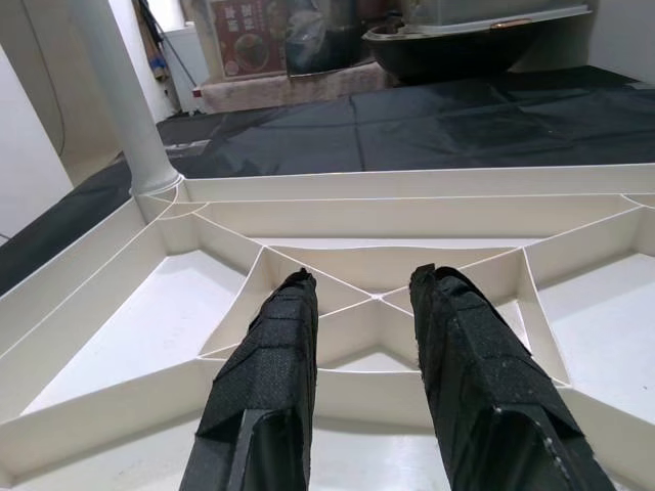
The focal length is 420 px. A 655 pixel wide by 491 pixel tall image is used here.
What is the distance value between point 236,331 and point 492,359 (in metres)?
0.18

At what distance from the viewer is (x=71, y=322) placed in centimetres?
25.7

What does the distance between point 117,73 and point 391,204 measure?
0.808ft

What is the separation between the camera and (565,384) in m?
0.15

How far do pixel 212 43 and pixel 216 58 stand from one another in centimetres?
3.7

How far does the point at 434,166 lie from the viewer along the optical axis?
0.45 m

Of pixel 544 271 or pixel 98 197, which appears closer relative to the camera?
pixel 544 271

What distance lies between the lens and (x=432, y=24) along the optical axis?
75.0 cm

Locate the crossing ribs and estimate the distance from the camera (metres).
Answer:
(380,298), 0.203 metres

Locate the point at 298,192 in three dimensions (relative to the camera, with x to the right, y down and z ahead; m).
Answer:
(-0.026, -0.042, 0.356)

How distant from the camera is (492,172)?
12.34 inches

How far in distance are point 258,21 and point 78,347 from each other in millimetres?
968

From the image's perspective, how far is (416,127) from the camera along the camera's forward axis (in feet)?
1.84

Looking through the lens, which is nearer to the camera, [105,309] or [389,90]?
[105,309]

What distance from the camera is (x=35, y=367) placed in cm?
23.1

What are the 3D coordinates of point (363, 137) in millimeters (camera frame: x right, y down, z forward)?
(47, -139, 551)

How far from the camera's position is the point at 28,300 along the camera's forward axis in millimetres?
269

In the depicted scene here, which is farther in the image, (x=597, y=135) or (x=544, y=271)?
(x=597, y=135)
